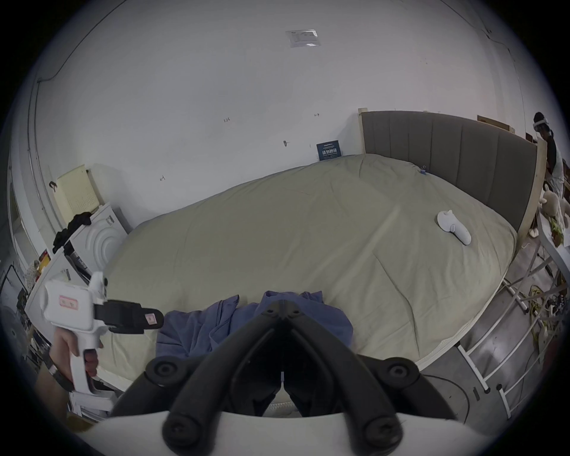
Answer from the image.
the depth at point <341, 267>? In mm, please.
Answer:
363 mm
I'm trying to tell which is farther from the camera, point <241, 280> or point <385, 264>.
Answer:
Point <241, 280>
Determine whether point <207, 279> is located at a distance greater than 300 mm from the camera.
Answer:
Yes
